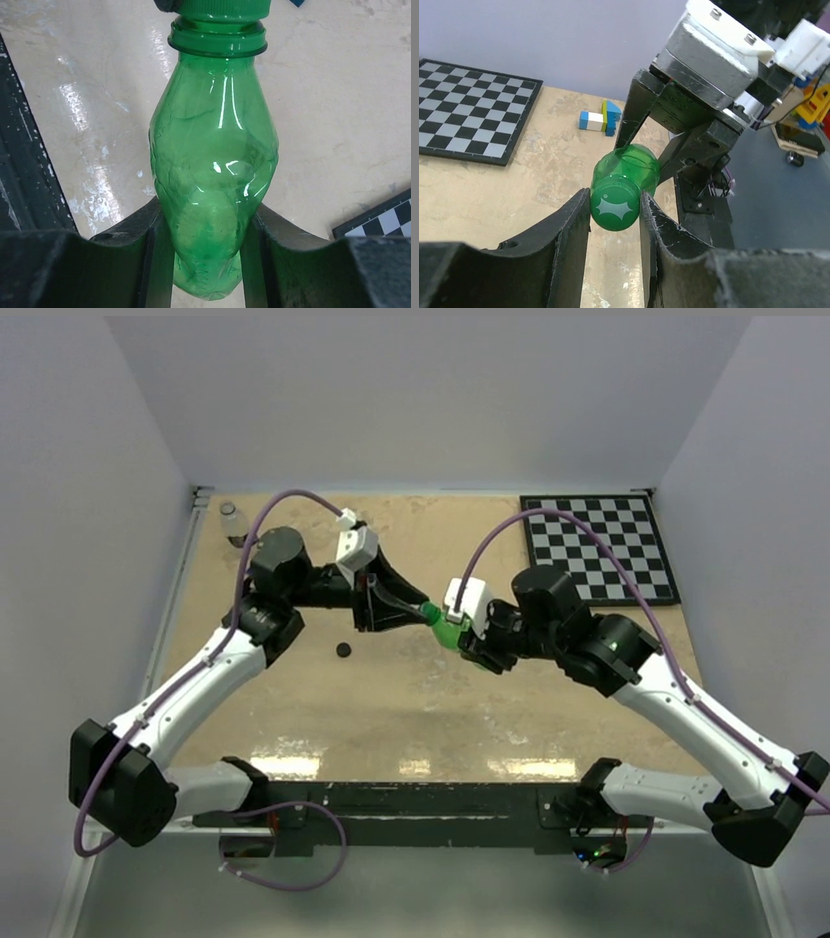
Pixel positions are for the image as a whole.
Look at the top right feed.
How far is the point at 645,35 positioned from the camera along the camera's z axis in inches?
25.33

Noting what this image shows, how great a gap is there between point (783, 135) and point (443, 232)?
89.8 centimetres

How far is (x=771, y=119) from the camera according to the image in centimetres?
80.7

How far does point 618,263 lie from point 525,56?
1.949ft

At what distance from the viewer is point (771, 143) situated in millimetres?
771

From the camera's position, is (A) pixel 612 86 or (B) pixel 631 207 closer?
(B) pixel 631 207

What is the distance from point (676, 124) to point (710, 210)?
15.06 inches

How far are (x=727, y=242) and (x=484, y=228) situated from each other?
461 mm

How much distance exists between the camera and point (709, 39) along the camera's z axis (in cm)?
10.4

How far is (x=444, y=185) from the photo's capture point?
18.23 inches

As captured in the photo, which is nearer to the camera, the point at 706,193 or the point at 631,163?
the point at 631,163

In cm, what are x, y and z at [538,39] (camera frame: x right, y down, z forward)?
(-23.8, -30.9, 65.8)

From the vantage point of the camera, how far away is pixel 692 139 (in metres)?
0.183

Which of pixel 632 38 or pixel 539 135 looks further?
pixel 632 38

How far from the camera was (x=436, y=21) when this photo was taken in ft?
2.096

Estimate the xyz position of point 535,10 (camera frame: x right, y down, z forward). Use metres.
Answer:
(-0.229, -0.358, 0.609)

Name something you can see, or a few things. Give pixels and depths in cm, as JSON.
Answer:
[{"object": "green cap", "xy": [615, 204], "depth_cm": 13.9}]

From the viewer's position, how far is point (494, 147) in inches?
20.51
